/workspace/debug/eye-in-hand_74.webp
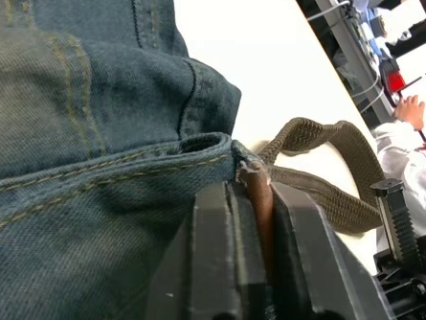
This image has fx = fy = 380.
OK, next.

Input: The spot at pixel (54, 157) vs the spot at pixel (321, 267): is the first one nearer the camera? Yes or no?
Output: No.
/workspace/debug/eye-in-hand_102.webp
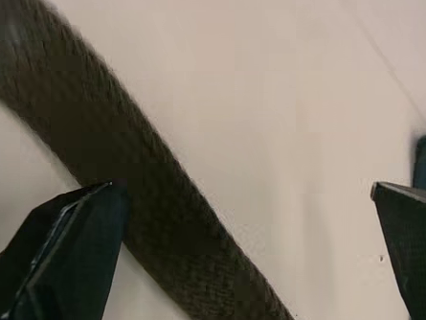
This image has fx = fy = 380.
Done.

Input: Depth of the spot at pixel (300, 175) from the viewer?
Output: ~17.7 cm.
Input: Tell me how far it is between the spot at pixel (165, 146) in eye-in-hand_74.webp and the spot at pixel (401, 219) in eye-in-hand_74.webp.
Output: ~11.0 cm.
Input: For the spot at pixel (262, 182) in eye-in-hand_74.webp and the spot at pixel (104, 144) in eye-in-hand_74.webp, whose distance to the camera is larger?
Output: The spot at pixel (104, 144) in eye-in-hand_74.webp.
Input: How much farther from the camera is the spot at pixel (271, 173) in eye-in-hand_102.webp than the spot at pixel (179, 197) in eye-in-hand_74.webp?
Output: 7.3 cm.
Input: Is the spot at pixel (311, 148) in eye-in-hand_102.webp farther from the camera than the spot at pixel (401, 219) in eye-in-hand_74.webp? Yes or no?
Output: Yes.
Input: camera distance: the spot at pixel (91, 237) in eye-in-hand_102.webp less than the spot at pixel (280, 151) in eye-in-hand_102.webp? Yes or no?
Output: Yes.
